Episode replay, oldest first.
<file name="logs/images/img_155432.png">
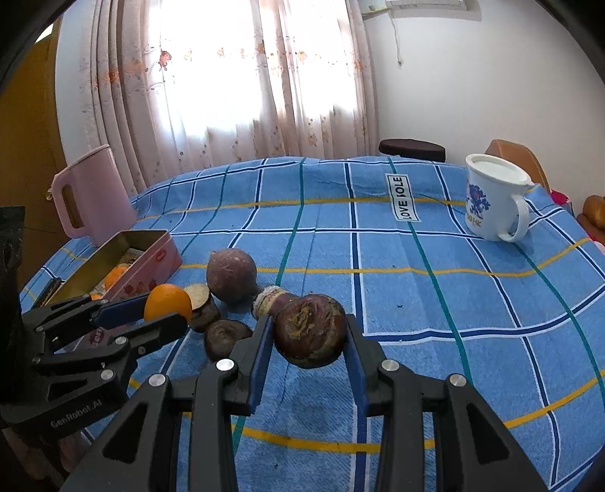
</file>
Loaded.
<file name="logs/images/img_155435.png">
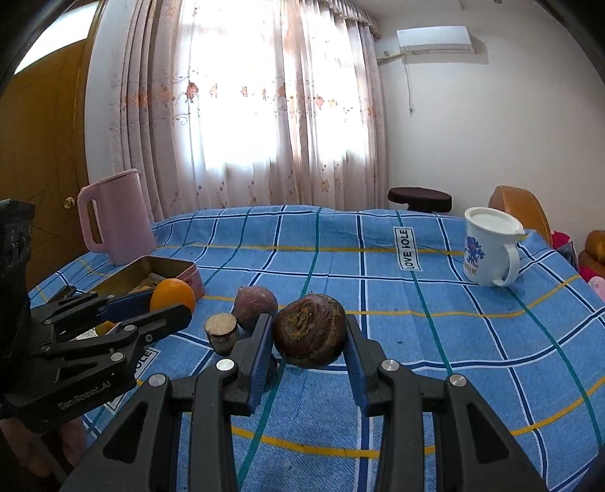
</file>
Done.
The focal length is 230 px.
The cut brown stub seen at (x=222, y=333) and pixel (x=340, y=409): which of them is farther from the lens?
That's the cut brown stub seen at (x=222, y=333).
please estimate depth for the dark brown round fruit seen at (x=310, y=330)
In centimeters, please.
It's roughly 9.9 cm from the lens.
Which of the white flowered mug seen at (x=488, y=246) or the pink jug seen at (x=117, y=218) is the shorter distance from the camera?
The white flowered mug is nearer.
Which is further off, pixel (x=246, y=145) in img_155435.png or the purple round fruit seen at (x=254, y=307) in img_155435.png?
Pixel (x=246, y=145) in img_155435.png sits farther back.
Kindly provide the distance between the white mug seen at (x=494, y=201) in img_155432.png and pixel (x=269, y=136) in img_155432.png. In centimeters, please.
I'd say 134.5 cm.
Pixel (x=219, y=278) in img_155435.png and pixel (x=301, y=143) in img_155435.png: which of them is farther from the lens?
It's pixel (x=301, y=143) in img_155435.png.
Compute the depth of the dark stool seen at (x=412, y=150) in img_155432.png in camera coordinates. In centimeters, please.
The depth is 157.4 cm.
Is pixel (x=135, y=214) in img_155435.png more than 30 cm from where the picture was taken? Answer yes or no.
Yes.
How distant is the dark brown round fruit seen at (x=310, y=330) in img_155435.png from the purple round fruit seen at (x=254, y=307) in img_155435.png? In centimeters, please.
Best guess: 12.3 cm.
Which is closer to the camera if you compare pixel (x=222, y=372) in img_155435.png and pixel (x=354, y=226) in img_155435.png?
It's pixel (x=222, y=372) in img_155435.png.
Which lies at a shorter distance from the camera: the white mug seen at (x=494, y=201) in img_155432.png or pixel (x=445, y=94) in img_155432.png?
That would be the white mug seen at (x=494, y=201) in img_155432.png.
